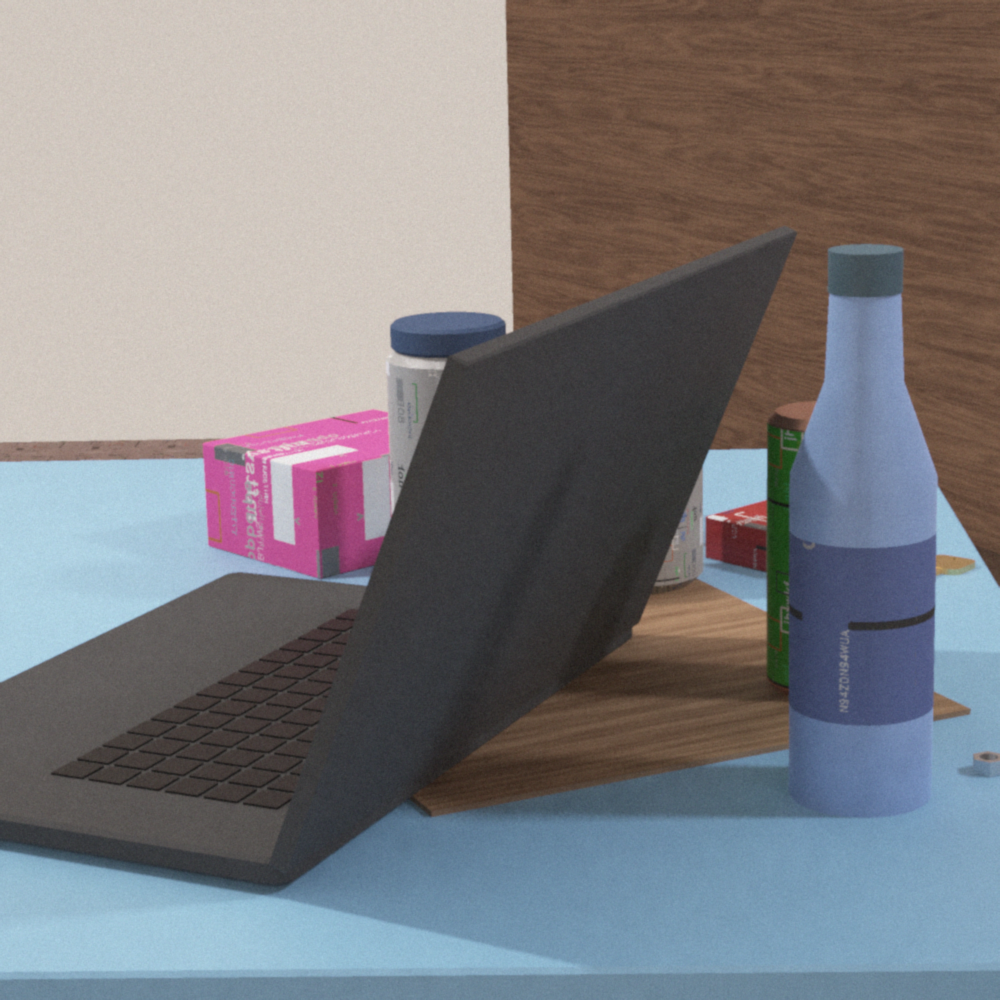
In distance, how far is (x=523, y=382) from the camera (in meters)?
0.914

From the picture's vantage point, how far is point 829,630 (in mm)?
991

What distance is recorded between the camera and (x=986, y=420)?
463.1cm

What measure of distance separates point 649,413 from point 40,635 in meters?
0.386

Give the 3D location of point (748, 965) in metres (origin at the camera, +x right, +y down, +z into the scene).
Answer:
(0.089, 0.166, 0.870)

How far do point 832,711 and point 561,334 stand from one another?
7.89 inches

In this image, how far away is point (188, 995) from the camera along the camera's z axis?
878mm

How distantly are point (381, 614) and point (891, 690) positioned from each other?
0.228 m

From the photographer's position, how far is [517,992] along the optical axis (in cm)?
87.3

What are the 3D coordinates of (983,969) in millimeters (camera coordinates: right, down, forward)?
(171, 166, 866)

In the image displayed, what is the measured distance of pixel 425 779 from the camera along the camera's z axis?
1041 millimetres

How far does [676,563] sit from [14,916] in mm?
498

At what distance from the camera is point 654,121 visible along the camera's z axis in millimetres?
5556

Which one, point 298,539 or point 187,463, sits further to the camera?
point 187,463

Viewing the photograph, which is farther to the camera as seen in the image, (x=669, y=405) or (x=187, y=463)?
(x=187, y=463)

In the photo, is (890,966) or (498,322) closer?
(890,966)

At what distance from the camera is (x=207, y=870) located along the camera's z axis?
37.51 inches
